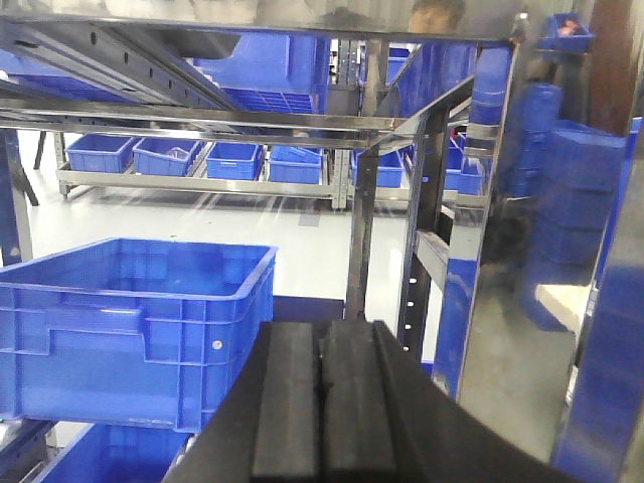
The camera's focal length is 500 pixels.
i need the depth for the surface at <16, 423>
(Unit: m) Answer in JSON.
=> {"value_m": 0.574}
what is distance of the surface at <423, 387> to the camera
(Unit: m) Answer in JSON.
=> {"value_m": 0.090}
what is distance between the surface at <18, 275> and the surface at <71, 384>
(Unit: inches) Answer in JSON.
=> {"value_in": 6.8}
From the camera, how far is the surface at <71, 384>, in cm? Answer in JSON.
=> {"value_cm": 57.5}
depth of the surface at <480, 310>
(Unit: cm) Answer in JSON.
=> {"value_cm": 20.7}
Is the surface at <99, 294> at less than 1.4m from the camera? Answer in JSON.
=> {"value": true}
